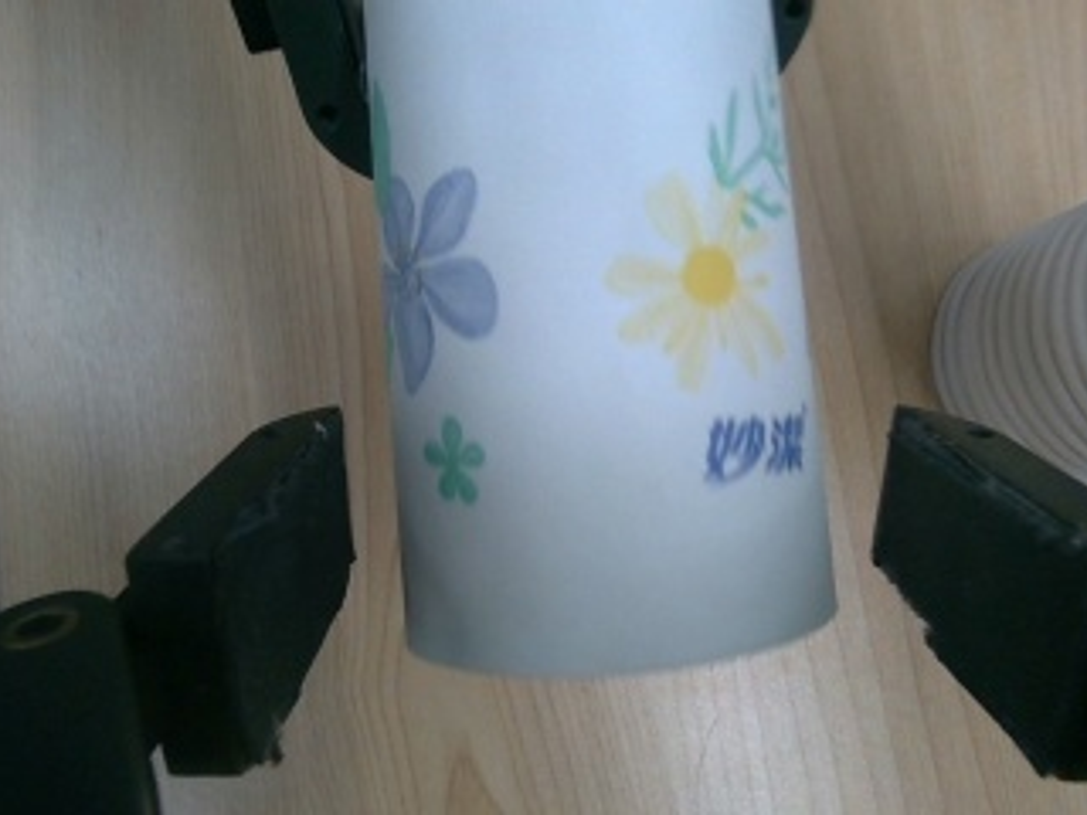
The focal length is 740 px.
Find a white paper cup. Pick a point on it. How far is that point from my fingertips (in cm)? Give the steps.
Where the fingertips would meet: at (607, 449), depth: about 11.2 cm
White paper cup: at (616, 541), depth: about 7.5 cm
Forward = object depth - fingertip depth = 7.5 - 11.2 = -3.7 cm
Right of the fingertips: about -0.2 cm
Down from the fingertips: about 0.7 cm
Straight-line distance = sqrt(forward^2 + right^2 + down^2) = sqrt((-3.7)^2 + (-0.2)^2 + 0.7^2) = 3.8 cm
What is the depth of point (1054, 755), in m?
0.068
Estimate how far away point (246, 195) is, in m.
0.190
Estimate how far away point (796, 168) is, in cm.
21.0
